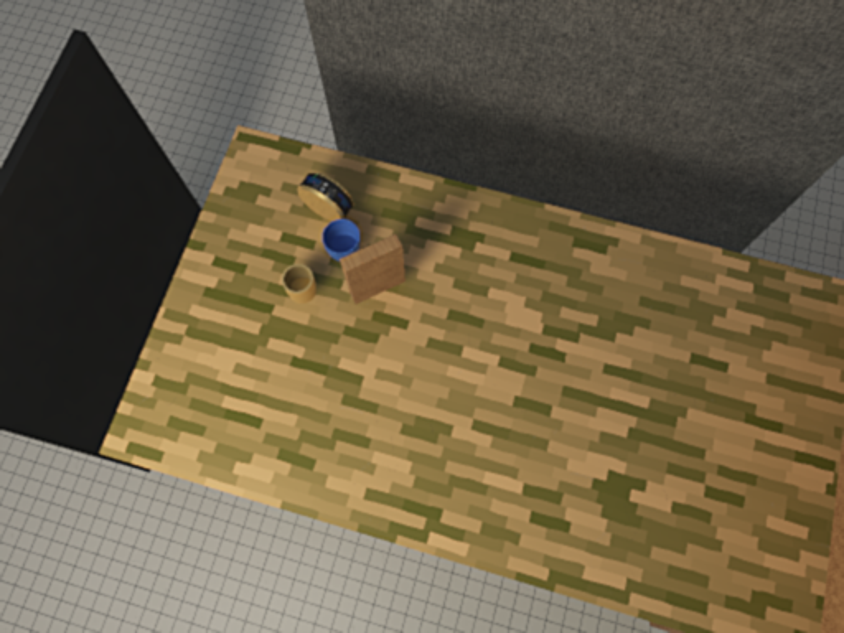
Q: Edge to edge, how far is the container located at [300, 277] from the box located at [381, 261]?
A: 51 mm
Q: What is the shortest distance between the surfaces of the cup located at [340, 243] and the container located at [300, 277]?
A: 41 mm
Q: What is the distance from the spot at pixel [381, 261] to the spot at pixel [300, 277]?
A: 178 mm
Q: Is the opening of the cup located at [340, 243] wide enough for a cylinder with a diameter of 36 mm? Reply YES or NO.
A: YES
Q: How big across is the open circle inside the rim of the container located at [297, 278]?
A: 41 mm
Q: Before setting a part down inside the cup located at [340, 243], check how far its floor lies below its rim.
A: 43 mm
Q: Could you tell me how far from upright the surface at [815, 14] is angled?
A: 0 deg
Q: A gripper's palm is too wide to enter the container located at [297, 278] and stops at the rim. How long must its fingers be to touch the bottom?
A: 46 mm
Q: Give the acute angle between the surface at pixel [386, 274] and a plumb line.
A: 0 deg
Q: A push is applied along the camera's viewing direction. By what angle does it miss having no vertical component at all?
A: 72 deg
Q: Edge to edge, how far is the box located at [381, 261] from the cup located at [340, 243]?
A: 45 mm
